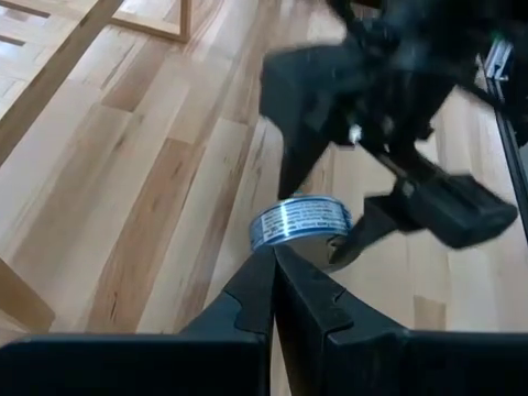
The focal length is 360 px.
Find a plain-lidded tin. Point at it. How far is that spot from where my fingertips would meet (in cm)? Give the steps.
Where the fingertips would meet: pixel (276, 263), depth ≈ 11.0 cm
Plain-lidded tin: pixel (305, 223), depth ≈ 24.8 cm
Ahead = object depth - fingertip depth = 24.8 - 11.0 = 13.8 cm
Right of the fingertips ≈ 3.3 cm
Down from the fingertips ≈ -0.3 cm
Total distance = √(ahead² + right² + down²) = √(13.8² + 3.3² + (-0.3)²) = 14.2 cm
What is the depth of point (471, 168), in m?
0.428
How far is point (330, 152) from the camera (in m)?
0.405
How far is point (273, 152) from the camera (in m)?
0.391
